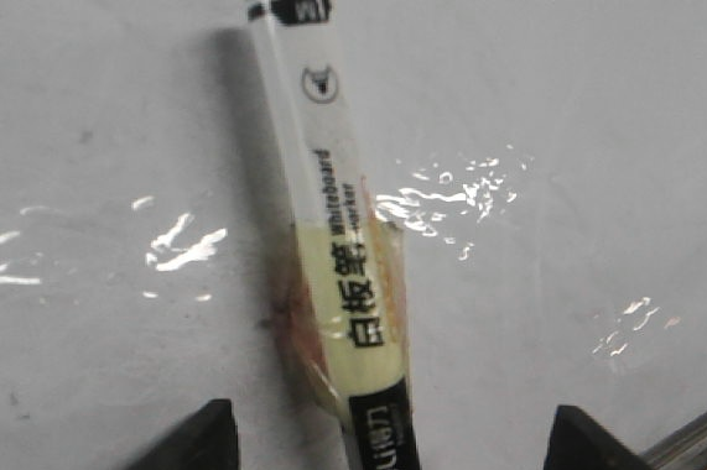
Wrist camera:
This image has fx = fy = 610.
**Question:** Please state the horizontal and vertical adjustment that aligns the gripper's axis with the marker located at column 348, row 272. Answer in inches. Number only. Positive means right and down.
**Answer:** (-0.3, -1.3)

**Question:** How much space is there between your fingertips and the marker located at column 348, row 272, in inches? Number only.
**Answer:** 1.4

